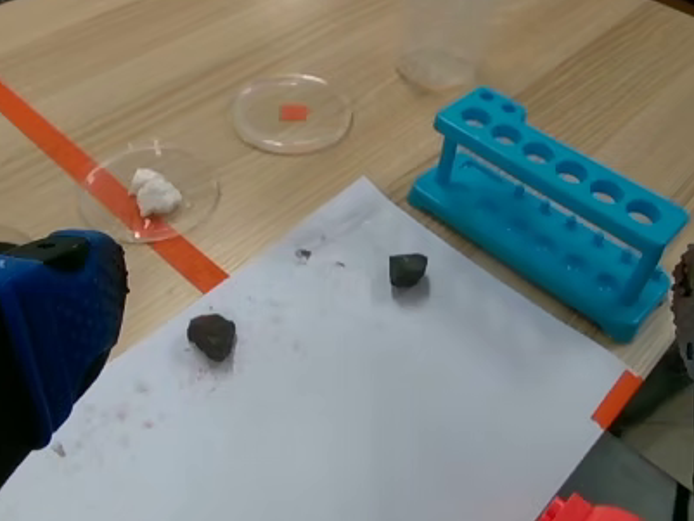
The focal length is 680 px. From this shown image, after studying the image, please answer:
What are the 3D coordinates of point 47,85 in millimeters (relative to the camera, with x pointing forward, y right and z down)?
(528, -234, -137)

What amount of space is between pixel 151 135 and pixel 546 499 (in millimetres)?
356

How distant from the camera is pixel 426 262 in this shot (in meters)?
0.405

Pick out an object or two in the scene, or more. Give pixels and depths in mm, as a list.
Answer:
- white paper sheet (352, 442): 340 mm

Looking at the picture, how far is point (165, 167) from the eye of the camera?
0.469 meters

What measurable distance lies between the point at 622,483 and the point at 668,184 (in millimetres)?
277

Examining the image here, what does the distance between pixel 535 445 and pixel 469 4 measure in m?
0.323

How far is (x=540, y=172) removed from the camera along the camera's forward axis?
0.374 metres

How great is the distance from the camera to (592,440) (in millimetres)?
348

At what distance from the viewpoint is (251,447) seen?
0.335 meters

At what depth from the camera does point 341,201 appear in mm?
447

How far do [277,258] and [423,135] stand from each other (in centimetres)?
16.5

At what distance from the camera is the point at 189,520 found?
30.9cm

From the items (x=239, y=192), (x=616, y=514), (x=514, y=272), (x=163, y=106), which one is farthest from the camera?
(x=163, y=106)

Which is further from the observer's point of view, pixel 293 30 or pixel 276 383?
pixel 293 30

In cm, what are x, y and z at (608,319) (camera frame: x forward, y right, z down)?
(38.8, 14.9, 3.4)

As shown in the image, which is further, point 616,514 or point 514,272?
point 514,272

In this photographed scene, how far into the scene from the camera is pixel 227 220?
0.440 metres
